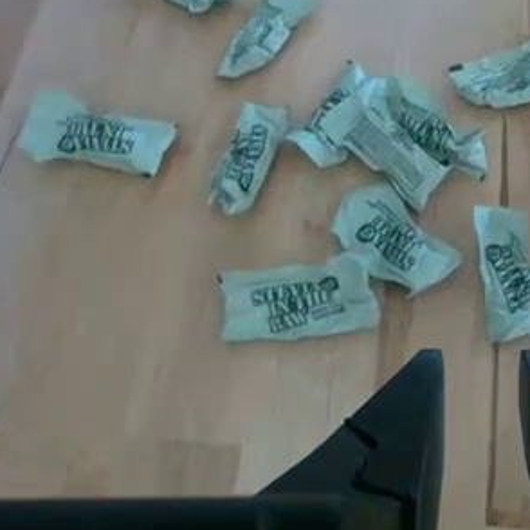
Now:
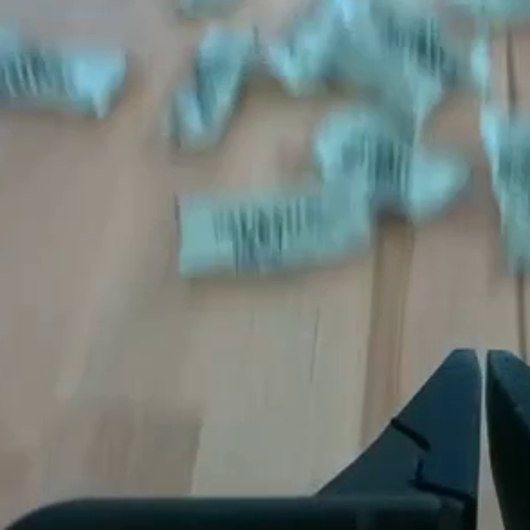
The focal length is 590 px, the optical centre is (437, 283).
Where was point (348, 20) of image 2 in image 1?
[367, 97]
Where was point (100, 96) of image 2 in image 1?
[154, 164]
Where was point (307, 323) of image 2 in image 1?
[324, 379]
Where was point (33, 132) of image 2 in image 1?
[95, 191]
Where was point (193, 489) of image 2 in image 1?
hidden
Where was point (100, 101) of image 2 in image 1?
[154, 168]
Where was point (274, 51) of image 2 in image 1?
[302, 123]
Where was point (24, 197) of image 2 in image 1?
[90, 252]
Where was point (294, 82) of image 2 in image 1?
[319, 162]
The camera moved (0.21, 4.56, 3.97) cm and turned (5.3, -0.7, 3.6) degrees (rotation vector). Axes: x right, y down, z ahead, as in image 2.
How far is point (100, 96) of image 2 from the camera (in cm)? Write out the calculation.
Match in image 1: (154, 164)
Lens distortion: small
Without the rotation = (154, 164) rotated by (-5.3, 0.7, -3.6) degrees = (161, 238)
Parallax in y = 238 - 96 = 142 px
Pixels from centre = 238 - 283 = -45 px
Depth = (focal length · move down - pixels from centre · move ahead) / parallax = (590 · 4.56 - (-45) · 3.97) / 142 = (2690.4 - (-178.65)) / 142 = 2869.05 / 142 = 20.2 cm
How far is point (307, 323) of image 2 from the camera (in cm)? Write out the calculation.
Match in image 1: (324, 379)
Lens distortion: small
Without the rotation = (324, 379) rotated by (-5.3, 0.7, -3.6) degrees = (337, 443)
Parallax in y = 443 - 323 = 120 px
Pixels from centre = 443 - 283 = 160 px
Depth = (focal length · move down - pixels from centre · move ahead) / parallax = (590 · 4.56 - 160 · 3.97) / 120 = (2690.4 - 635.2) / 120 = 2055.2 / 120 = 17.1 cm
